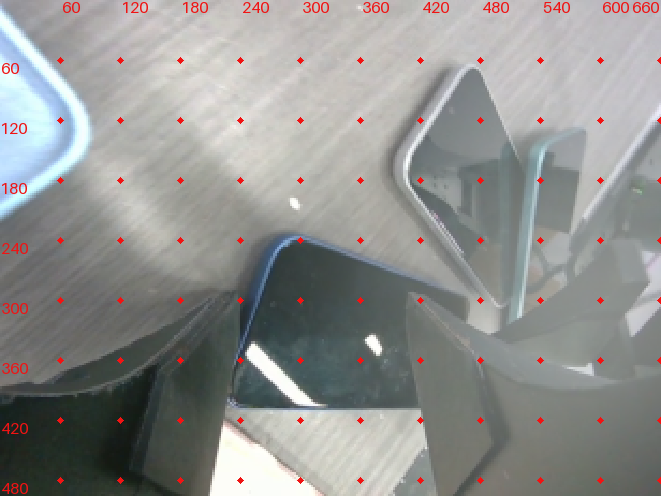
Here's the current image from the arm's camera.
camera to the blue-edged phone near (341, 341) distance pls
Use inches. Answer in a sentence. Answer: The blue-edged phone near (341, 341) sits about 7.2 in away.
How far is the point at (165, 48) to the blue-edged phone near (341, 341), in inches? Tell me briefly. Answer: approx 5.2 in
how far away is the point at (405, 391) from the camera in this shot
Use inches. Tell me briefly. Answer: Roughly 8.6 in from the viewpoint.
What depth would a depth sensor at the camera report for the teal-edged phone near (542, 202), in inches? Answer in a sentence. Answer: It's 9.8 in away.
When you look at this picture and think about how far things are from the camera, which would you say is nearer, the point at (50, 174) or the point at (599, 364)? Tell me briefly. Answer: Going with the point at (50, 174).
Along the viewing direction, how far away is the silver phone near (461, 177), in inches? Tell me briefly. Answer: Estimated at 8.2 in.
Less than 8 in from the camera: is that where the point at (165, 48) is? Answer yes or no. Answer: yes
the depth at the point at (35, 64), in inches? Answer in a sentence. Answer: It's about 4.1 in away.
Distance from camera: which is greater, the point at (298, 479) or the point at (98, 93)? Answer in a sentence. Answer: I think the point at (298, 479).
